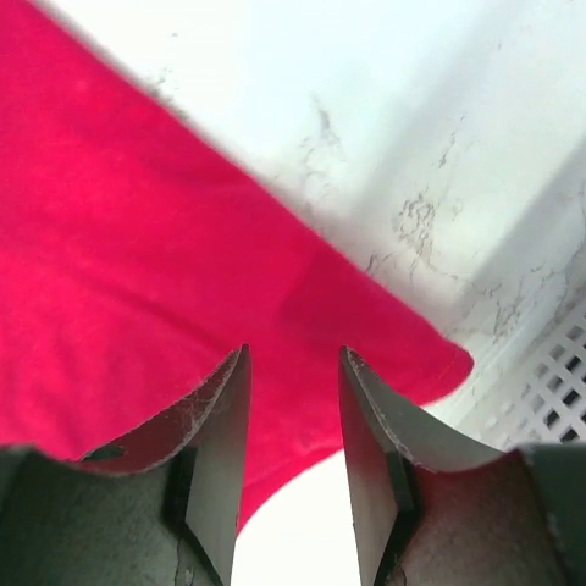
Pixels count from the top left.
The lateral shift required before the jaws line up with the crimson cloth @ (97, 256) is 7 cm left.
The remaining forward travel before the fingers are even with the crimson cloth is 5 cm.
